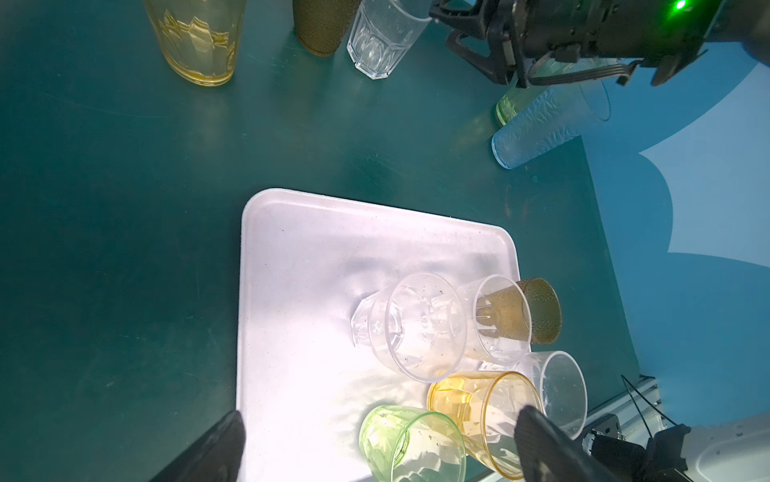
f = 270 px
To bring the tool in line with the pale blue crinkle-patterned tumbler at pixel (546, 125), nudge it right.
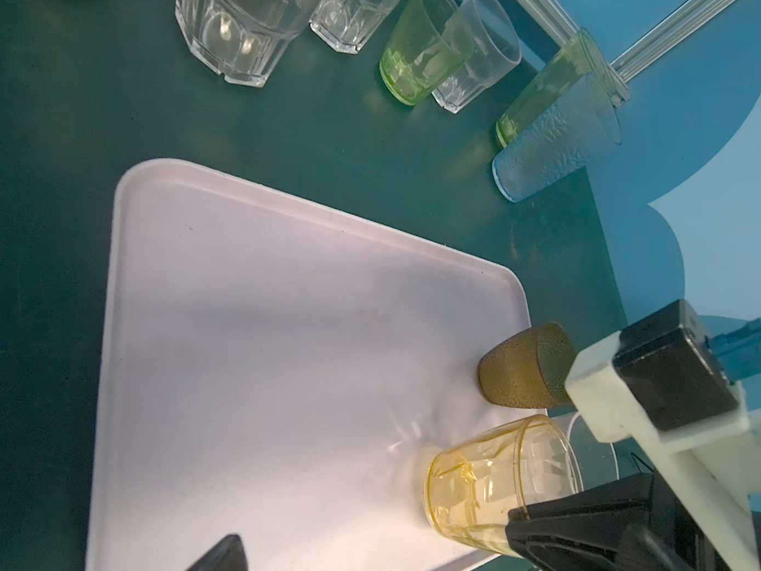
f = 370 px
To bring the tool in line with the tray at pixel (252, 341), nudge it left.
